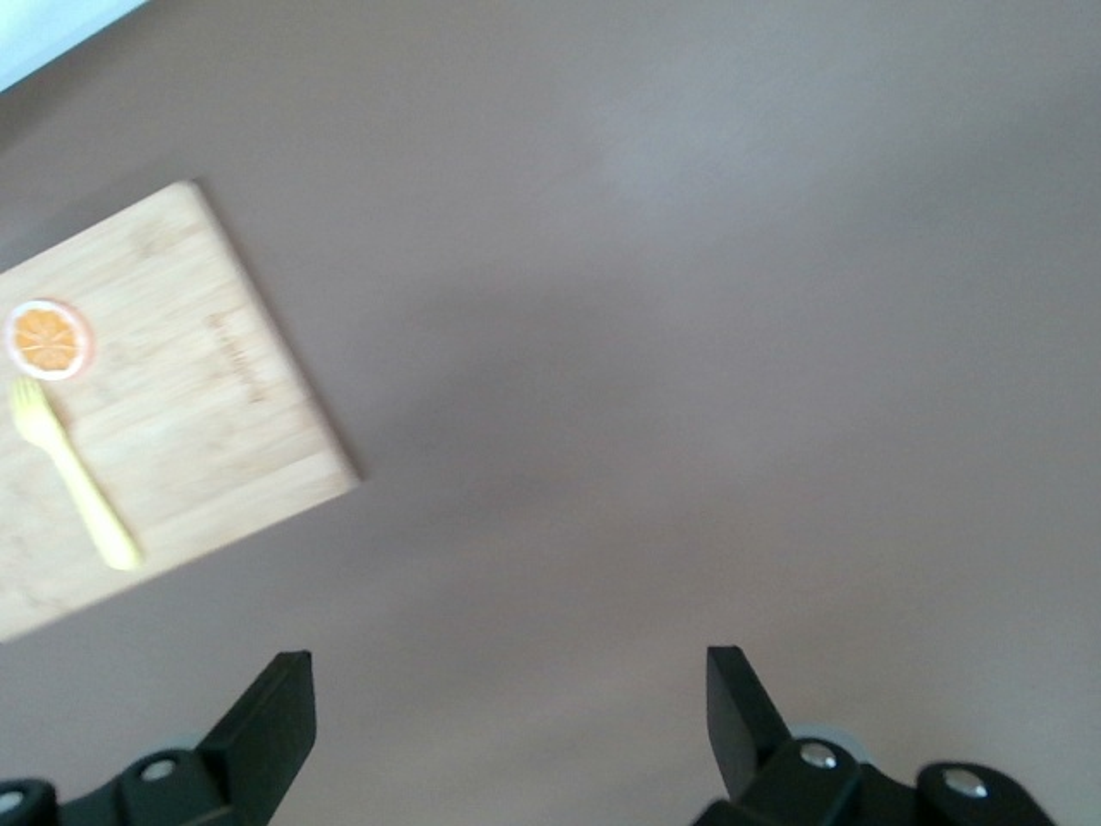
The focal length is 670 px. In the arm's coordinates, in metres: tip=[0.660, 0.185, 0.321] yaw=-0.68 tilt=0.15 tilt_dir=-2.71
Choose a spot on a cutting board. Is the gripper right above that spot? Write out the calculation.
Cutting board: pixel (193, 420)
Spot straight below the gripper: (565, 385)
Gap right in the image ~ -0.273 m
Gap up in the image ~ -0.022 m
Image right, in the arm's axes = (cos(yaw), sin(yaw)) = (cos(-0.68), sin(-0.68)) = (0.778, -0.629)
Image up, in the arm's axes = (-sin(yaw), cos(yaw)) = (0.629, 0.778)
Move = gap right * image right + gap up * image up = -0.273 * (0.778, -0.629) + (-0.022) * (0.629, 0.778) = (-0.226, 0.155) m
Target = tip + move = (0.660, 0.185) + (-0.226, 0.155) = (0.434, 0.340) m
Length of the move = sqrt((-0.226)**2 + 0.155**2) = 0.274 m
Lined up (within 0.02 m)? 0.274 >= 0.02, so no
